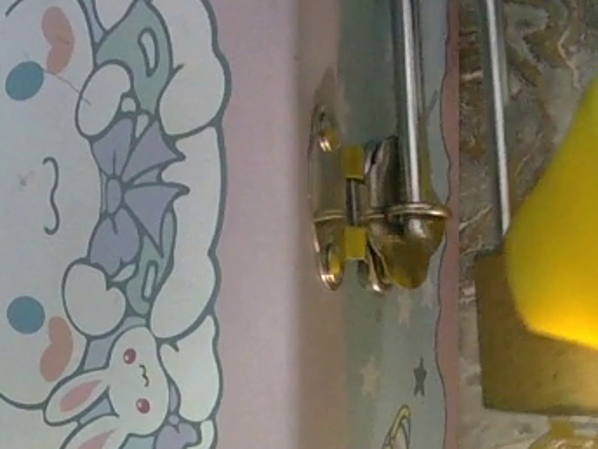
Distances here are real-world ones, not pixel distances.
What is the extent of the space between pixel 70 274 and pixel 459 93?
9.2 centimetres

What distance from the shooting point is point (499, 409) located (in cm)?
13.2

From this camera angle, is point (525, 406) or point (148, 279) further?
point (525, 406)

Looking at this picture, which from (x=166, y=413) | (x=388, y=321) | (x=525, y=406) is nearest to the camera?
(x=166, y=413)

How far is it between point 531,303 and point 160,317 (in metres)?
0.043

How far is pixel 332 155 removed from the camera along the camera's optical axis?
8.8 cm

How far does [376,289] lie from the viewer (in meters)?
0.098

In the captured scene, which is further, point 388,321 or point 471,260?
point 471,260

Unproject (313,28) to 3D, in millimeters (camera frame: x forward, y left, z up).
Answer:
(85, -2, 23)

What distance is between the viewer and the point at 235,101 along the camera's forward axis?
8.2 centimetres

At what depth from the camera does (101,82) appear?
93mm

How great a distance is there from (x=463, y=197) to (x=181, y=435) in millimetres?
86

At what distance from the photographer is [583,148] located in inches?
2.82

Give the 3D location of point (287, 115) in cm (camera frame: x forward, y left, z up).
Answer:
(8.0, 0.1, 1.2)

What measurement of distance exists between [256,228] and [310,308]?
1.1 centimetres

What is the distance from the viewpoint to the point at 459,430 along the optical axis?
0.138 metres

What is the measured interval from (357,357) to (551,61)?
0.078 meters

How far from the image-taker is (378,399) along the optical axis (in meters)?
0.099

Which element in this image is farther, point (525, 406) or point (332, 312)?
point (525, 406)

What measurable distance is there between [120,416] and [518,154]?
0.093 meters

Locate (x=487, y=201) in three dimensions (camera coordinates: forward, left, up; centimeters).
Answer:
(14.4, -3.7, 0.4)

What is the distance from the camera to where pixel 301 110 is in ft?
0.267

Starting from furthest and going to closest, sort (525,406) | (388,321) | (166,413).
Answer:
(525,406) > (388,321) > (166,413)
